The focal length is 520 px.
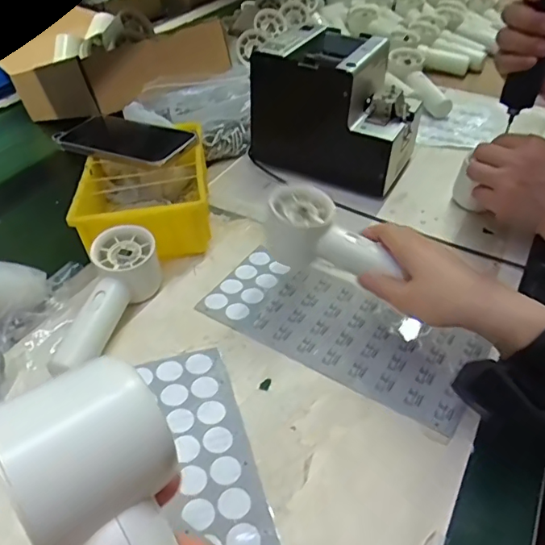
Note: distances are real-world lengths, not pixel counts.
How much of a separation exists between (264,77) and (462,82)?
478 millimetres

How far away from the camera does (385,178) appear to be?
596mm

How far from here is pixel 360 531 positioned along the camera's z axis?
1.109 feet

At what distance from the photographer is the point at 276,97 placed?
600 mm

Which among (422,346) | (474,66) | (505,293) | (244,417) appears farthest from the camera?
(474,66)

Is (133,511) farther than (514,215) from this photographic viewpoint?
No

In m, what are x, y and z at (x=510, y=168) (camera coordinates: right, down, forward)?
(0.220, -0.096, 0.478)

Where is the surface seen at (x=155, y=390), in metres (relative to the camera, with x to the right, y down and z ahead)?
(-0.095, 0.096, 0.420)

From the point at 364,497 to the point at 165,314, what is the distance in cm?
23.5

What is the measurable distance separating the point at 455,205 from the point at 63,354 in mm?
454

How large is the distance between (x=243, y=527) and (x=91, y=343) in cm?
18.9

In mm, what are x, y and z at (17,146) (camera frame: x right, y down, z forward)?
(-381, -189, 773)

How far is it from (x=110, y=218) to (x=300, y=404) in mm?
253

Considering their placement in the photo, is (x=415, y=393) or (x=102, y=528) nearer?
(x=102, y=528)

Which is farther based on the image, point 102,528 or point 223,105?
point 223,105

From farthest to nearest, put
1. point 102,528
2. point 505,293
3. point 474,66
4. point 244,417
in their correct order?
point 474,66 > point 244,417 > point 505,293 > point 102,528

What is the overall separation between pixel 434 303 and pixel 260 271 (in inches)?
7.74

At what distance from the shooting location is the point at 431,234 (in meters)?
0.571

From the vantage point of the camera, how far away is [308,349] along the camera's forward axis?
45.0 cm

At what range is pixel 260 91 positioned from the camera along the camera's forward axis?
60.4cm

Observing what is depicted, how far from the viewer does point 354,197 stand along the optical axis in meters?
0.624

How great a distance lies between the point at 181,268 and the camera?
527mm

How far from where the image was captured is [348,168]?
0.609 m
